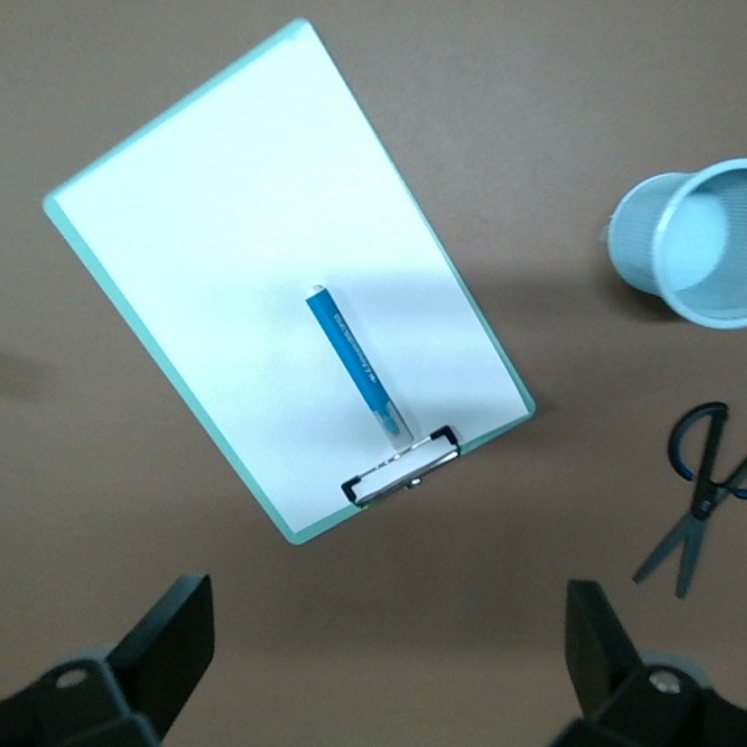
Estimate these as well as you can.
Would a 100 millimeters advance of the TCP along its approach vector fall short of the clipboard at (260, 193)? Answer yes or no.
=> yes
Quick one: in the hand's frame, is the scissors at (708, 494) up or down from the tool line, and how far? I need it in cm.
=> down 6.4 centimeters
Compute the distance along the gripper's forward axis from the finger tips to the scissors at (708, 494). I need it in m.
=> approximately 0.287 meters
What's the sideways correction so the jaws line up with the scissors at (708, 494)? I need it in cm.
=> right 22.3 centimeters
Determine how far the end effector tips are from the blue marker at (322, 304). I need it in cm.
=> approximately 28.1 centimeters
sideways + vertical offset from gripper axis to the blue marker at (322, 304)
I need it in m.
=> left 0.063 meters; up 0.079 meters
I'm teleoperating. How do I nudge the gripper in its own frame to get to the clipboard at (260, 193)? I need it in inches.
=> left 4.1 inches; up 6.1 inches; forward 10.5 inches
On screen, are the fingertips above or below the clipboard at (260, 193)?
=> below
